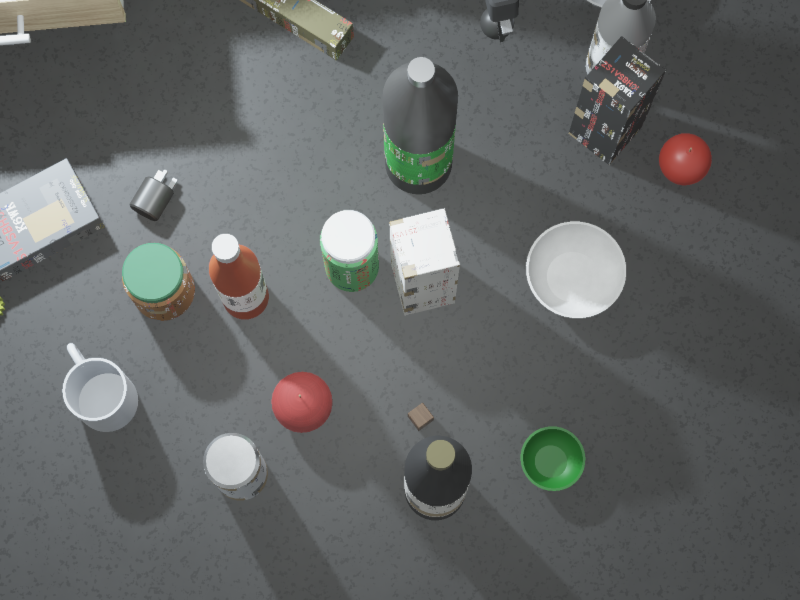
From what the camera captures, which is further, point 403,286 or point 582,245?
point 582,245

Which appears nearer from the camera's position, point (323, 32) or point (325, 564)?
point (325, 564)

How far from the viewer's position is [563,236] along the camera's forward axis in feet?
6.430

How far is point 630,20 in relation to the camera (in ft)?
6.088

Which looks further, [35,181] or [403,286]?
[35,181]

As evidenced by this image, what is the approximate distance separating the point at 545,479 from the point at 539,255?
28.4 centimetres

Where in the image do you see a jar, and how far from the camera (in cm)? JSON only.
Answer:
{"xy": [158, 281], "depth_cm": 186.7}

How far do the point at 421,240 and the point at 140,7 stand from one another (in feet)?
1.855

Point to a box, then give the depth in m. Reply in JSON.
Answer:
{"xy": [424, 261], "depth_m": 1.782}

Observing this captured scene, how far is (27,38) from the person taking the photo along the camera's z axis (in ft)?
6.146

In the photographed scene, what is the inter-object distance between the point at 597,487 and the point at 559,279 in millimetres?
269

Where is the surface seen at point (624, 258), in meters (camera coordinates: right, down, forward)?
(0.282, -0.052, 1.931)

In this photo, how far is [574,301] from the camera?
1.956 m

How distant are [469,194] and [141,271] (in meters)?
0.437

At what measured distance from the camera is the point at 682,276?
6.458ft

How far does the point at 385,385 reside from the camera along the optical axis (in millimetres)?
1935

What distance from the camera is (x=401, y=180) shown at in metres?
1.961

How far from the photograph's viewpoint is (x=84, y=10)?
1.887 metres

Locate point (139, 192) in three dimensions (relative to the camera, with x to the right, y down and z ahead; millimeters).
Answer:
(-334, -138, 1966)
